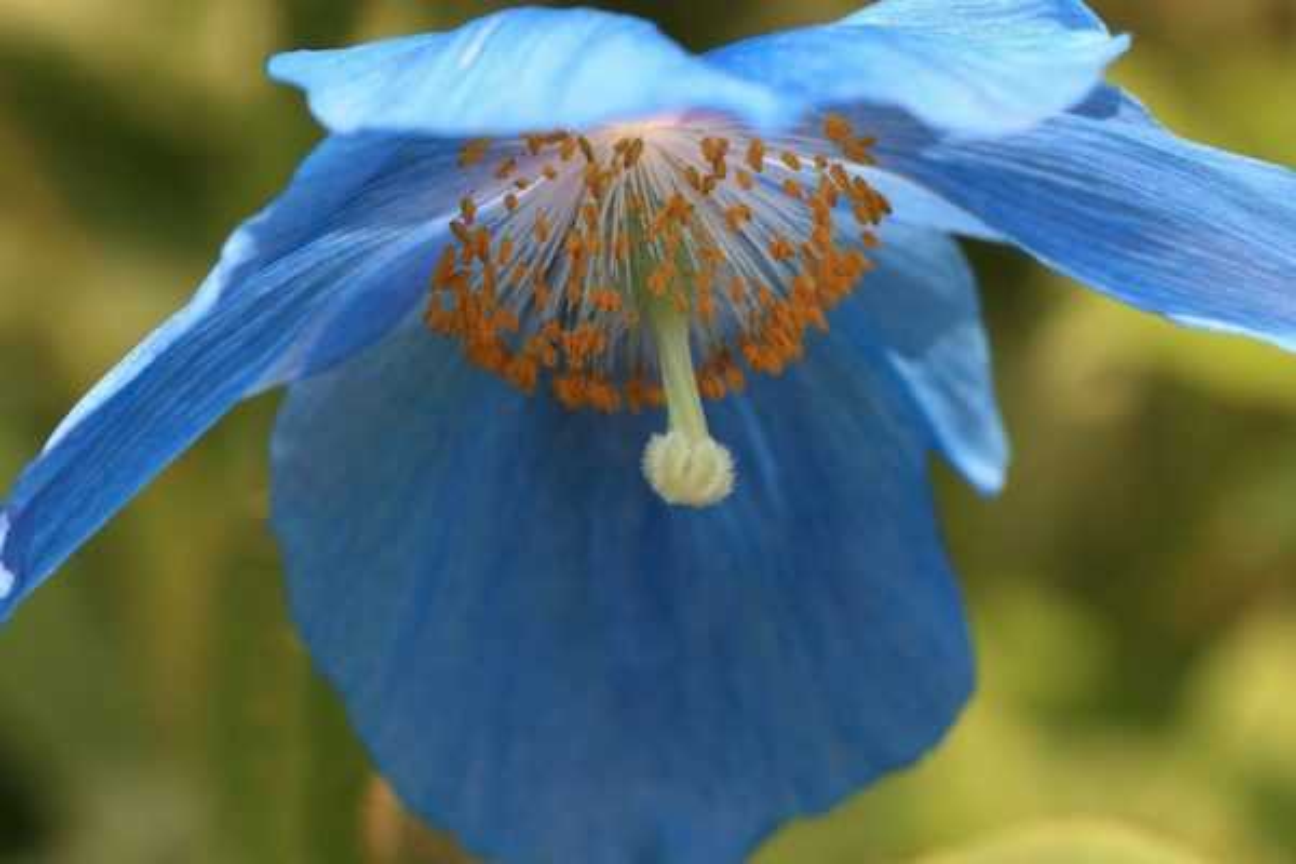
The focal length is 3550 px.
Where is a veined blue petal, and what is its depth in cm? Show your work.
Location: (932, 344)
Endpoints: (884, 225), (994, 491)
Size in pixels = sqrt((994 - 884)^2 + (491 - 225)^2) = 288 px
True size ≈ 1.9 cm
Distance from the camera = focal length * true size / size in pixels = 3550 * 1.9 / 288 = 23.4 cm
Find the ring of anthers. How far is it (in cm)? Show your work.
Location: (655, 271)
Endpoints: (426, 309), (875, 236)
Size in pixels = sqrt((875 - 426)^2 + (309 - 236)^2) = 455 px
True size ≈ 2.9 cm
Distance from the camera = focal length * true size / size in pixels = 3550 * 2.9 / 455 = 22.6 cm
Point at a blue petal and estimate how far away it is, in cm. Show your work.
Location: (618, 605)
Endpoints: (281, 541), (968, 664)
Size in pixels = sqrt((968 - 281)^2 + (664 - 541)^2) = 698 px
True size ≈ 4.5 cm
Distance from the camera = focal length * true size / size in pixels = 3550 * 4.5 / 698 = 22.9 cm
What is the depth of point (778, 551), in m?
0.235
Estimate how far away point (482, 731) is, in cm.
22.8
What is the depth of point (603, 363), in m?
0.232
